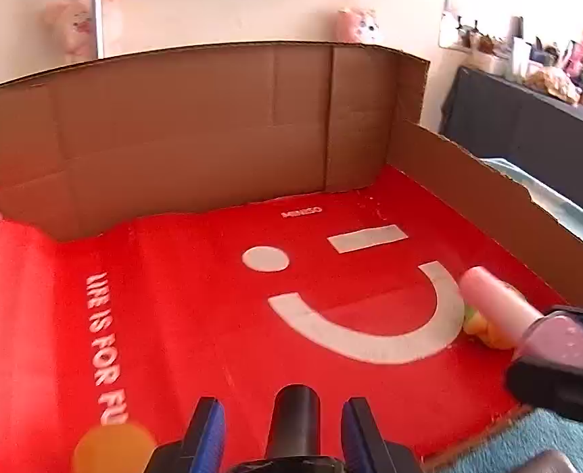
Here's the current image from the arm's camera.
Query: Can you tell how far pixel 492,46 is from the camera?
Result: 123.9 cm.
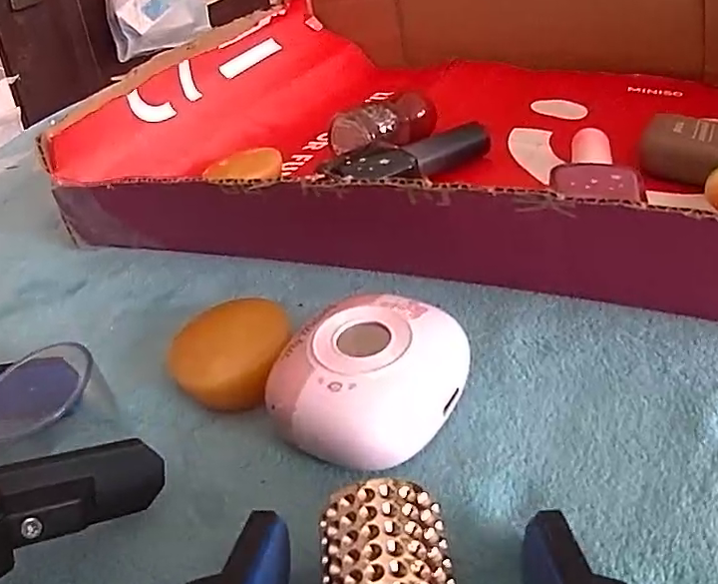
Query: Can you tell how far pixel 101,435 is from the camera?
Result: 17.1 cm.
